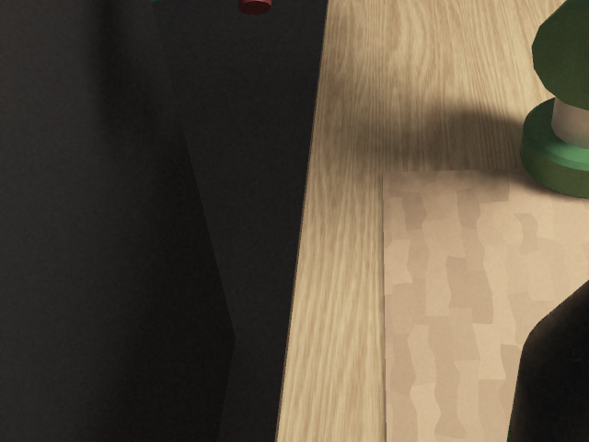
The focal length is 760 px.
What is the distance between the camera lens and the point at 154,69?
1.14 m

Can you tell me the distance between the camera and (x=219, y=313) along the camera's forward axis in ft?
5.00

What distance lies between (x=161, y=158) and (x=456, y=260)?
0.69 metres

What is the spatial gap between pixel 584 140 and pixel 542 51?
0.278 feet

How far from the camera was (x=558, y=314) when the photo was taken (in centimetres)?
26.2

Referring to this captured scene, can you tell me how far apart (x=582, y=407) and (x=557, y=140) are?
398 millimetres

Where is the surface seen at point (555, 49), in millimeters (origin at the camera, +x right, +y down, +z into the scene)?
(186, -122, 541)

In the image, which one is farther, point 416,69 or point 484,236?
point 416,69

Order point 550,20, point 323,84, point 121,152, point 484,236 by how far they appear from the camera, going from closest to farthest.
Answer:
point 550,20, point 484,236, point 323,84, point 121,152

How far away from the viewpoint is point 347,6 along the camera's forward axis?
0.88 meters

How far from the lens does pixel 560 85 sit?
1.823ft

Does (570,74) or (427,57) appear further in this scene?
(427,57)

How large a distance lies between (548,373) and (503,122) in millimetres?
467

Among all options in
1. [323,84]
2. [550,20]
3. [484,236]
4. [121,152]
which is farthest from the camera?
[121,152]

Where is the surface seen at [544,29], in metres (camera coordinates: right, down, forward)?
(0.177, -0.136, 0.537)

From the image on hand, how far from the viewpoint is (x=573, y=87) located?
21.64 inches

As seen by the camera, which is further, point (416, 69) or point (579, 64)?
point (416, 69)

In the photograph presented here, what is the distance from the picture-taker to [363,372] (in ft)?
1.66

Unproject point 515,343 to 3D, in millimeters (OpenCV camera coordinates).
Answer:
(148, 82, 508)

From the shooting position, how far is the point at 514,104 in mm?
706

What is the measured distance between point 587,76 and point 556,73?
0.02m

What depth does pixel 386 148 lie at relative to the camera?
678mm

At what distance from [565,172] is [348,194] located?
0.568 ft
